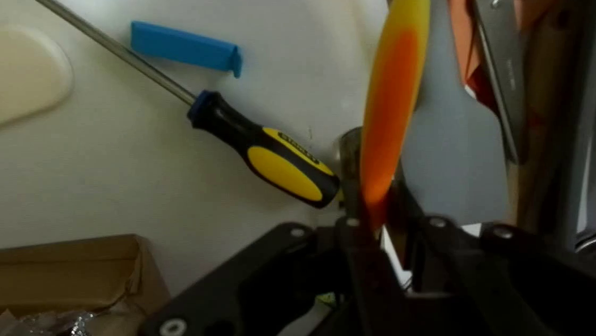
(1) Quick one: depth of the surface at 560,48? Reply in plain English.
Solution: Maybe 17.6 centimeters.
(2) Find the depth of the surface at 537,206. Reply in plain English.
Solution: Roughly 20.8 centimeters from the viewpoint.
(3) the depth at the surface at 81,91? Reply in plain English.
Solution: Estimated at 22.6 centimeters.
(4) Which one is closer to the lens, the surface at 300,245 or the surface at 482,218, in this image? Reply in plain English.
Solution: The surface at 300,245, I think.
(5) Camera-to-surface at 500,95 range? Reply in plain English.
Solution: About 18.9 centimeters.
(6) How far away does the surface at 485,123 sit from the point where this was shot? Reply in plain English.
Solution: Looks like 19.3 centimeters.
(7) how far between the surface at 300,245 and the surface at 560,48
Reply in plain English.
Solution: Looks like 15.5 centimeters.
